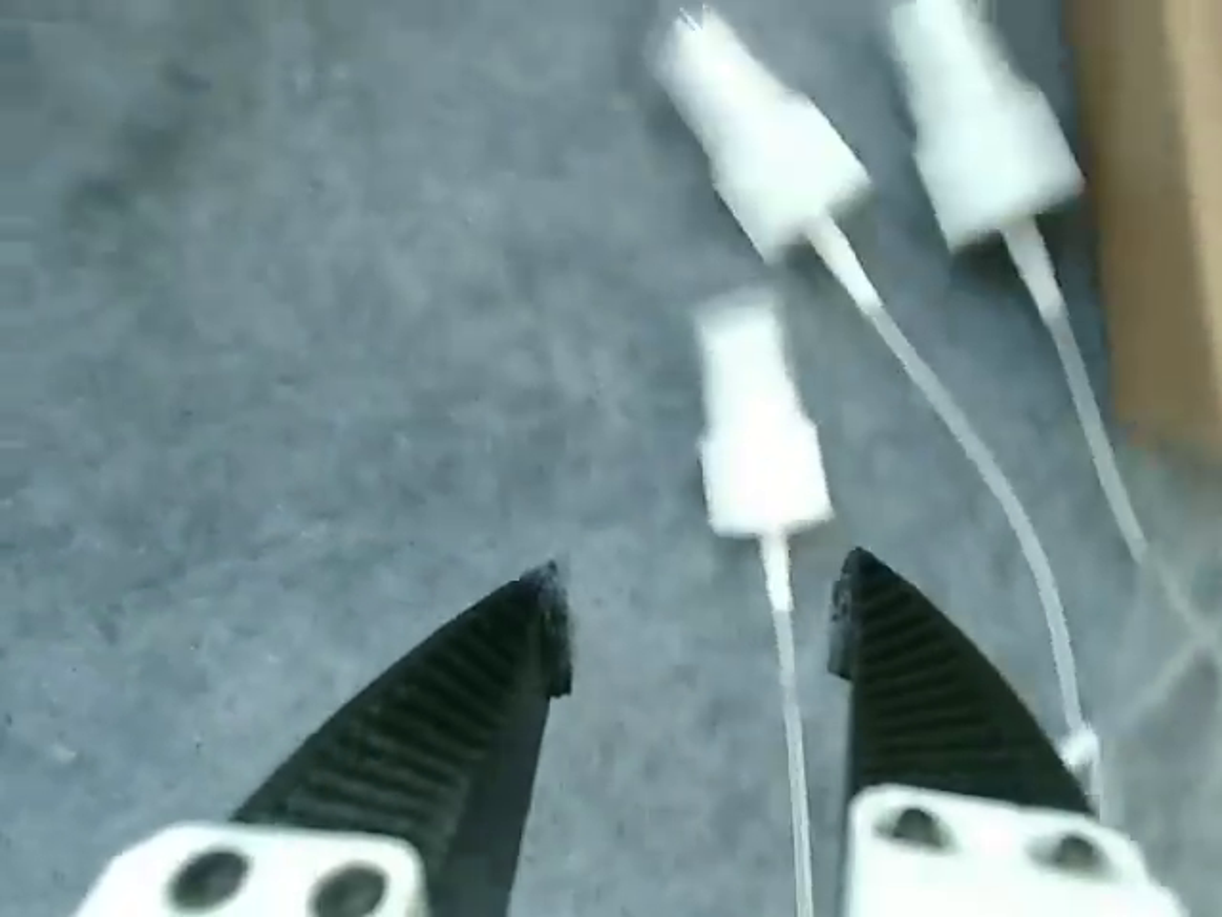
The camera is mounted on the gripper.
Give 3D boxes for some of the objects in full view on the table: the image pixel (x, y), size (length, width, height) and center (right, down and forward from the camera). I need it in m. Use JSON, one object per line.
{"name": "white cable connector", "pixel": [778, 165], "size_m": [0.042, 0.021, 0.020], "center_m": [0.024, -0.057, 0.152]}

